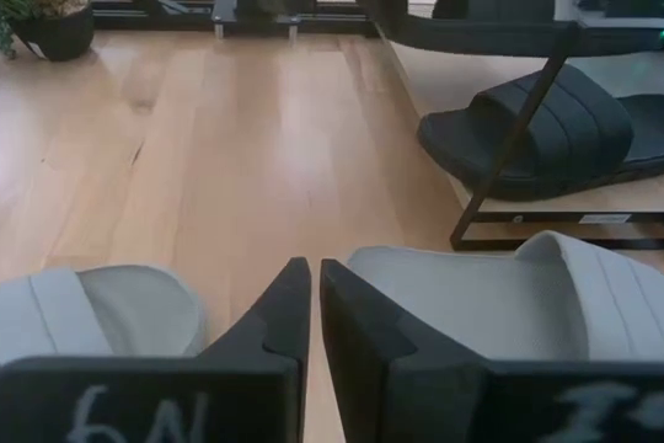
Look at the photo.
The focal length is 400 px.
**Question:** To nudge the strap @ [1, 324] with the gripper, which way should the gripper head, left or right, from the camera's view? Return JSON.
**Answer:** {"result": "left"}

**Question:** Which side of the strap @ [1, 324], left or right in the camera view, faces away from the pale grey slide @ [556, 302]? Return JSON.
**Answer:** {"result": "left"}

